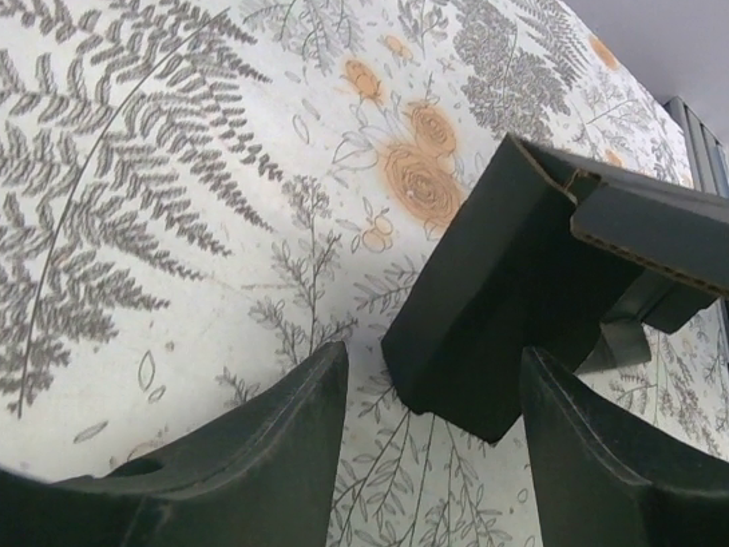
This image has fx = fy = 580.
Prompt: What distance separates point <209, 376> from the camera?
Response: 14.9 cm.

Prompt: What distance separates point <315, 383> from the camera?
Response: 11.4 cm.

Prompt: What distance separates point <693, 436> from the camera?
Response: 26.8 cm.

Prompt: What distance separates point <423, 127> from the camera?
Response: 26.4 cm.

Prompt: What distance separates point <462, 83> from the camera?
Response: 30.9 cm.

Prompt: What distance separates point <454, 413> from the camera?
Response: 17.2 cm.

